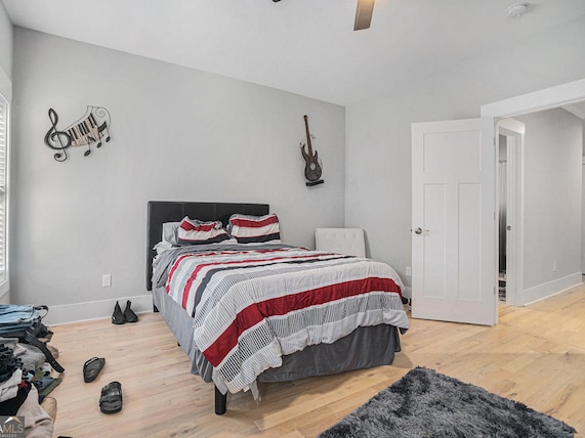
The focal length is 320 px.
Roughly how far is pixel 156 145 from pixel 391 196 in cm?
298

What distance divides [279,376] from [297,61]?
3123mm

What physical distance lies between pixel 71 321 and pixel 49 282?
1.41ft

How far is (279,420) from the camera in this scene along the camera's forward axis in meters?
1.67

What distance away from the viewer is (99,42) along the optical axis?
10.1ft

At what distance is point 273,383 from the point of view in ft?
6.71

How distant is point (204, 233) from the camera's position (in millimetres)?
3213

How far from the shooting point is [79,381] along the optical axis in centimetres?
202

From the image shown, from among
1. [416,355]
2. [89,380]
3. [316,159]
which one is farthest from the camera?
[316,159]

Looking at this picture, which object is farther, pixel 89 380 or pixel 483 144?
pixel 483 144

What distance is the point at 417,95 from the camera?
13.0ft

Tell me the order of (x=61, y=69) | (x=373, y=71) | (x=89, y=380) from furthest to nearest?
1. (x=373, y=71)
2. (x=61, y=69)
3. (x=89, y=380)

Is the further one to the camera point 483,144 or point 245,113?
point 245,113

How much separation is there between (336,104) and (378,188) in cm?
146

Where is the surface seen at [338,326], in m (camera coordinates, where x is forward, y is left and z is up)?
(2.02, -0.29, -0.69)

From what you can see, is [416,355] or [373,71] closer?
[416,355]

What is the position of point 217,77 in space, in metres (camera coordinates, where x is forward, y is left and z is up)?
(3.78, 0.90, 1.70)

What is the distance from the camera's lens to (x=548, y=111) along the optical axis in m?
4.26

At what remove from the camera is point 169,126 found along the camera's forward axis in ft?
11.5

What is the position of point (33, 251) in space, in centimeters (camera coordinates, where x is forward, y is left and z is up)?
(287, 239, -30)

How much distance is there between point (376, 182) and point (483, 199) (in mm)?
1481

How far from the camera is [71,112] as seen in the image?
3014 millimetres

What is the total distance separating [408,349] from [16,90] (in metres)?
4.06
